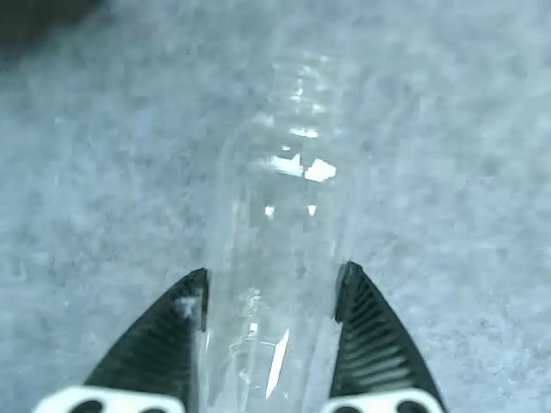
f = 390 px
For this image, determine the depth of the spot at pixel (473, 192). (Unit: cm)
15.4 cm
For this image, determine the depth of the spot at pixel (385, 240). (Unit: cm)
16.0 cm
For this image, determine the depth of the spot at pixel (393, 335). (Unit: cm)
9.3 cm
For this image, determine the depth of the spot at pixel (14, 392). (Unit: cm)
17.4 cm
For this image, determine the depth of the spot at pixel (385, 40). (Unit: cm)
13.4 cm
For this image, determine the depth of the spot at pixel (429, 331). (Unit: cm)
17.5 cm
